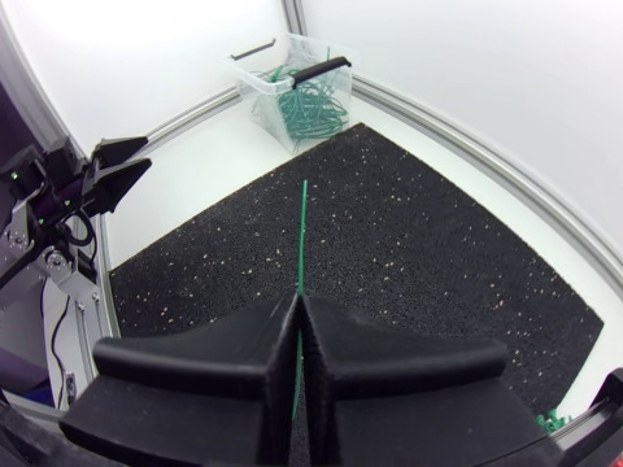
1. what depth is the surface at (121,385) at
(Unit: centimetres) Just the number.
3.6
2. please estimate depth for the surface at (467,326)
(Unit: centimetres) Just the number.
32.1
3. Depth reading at the surface at (540,204)? (Unit: centimetres) Just the number.
39.3
4. Is it the case that the surface at (243,297) lies farther from the camera than the surface at (435,139)? Return a boolean.
False
5. Check whether the distance from the camera to the surface at (168,17) exceeds 30 centimetres. Return a boolean.
True
6. Roughly how far is the surface at (540,204) from the surface at (168,17) in the actual scene? (Unit: centimetres) Just the number.
88.7
7. Let me check the distance from the surface at (121,385) to the surface at (312,53). (Unit: centimetres) Just the number.
66.4
